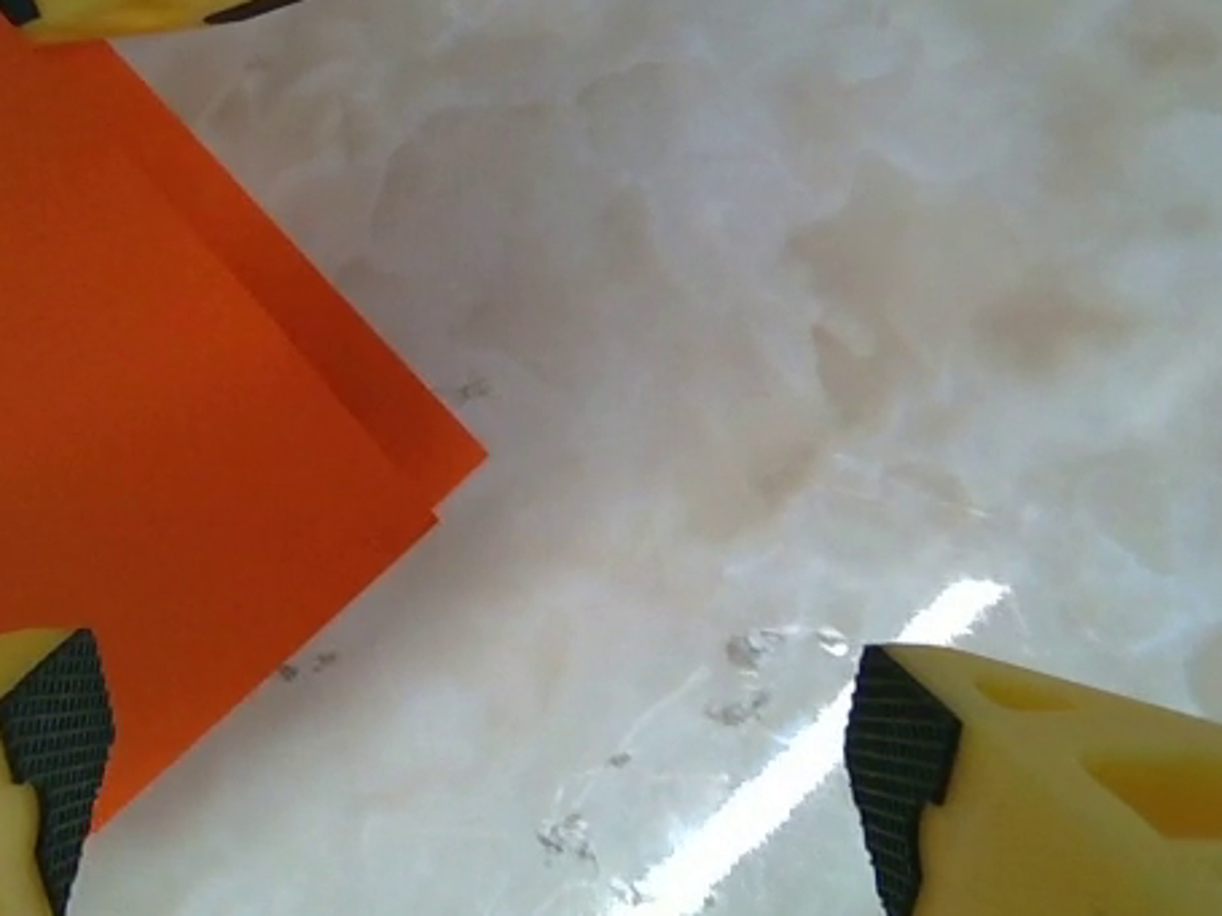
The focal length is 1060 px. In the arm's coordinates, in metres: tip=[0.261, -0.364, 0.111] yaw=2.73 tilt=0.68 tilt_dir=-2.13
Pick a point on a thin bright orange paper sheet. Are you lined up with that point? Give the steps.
Thin bright orange paper sheet: at (1, 347)
Going straight down, the gripper lands at: (416, 612)
Gap right in the image ≈ -0.072 m
Gap up in the image ≈ 0.044 m
Image right, in the arm's axes = (cos(yaw), sin(yaw)) = (cos(2.73), sin(2.73)) = (-0.916, 0.400)
Image up, in the arm's axes = (-sin(yaw), cos(yaw)) = (-0.400, -0.916)
Move = gap right × image right + gap up × image up = -0.072 × (-0.916, 0.400) + 0.044 × (-0.400, -0.916) = (0.048, -0.069) m
New position = tip + move = (0.261, -0.364) + (0.048, -0.069) = (0.309, -0.433) m
Length of the move = √(0.048² + (-0.069)²) = 0.084 m
Lined up (within 0.02 m)? 0.084 ≥ 0.02, so no
